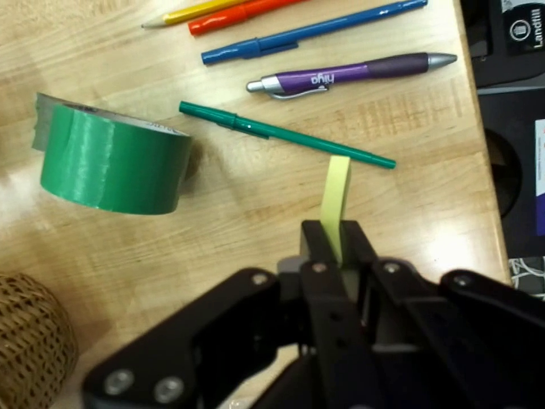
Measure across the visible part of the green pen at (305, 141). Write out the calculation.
Physical span ~ 15.4 cm
Edge pixels: (179, 106), (394, 167)
Apparent span = sqrt((394 - 179)**2 + (167 - 106)**2) = 223 px
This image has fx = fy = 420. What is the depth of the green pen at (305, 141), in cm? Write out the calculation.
Depth = focal length * physical span / apparent span = 420 * 15.4 / 223 = 29.0 cm
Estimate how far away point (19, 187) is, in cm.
31.1
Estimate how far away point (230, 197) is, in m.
0.304
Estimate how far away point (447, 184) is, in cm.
29.3
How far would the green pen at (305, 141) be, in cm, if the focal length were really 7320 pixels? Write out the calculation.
Depth = focal length * physical span / apparent span = 7320 * 15.4 / 223 = 505.5 cm
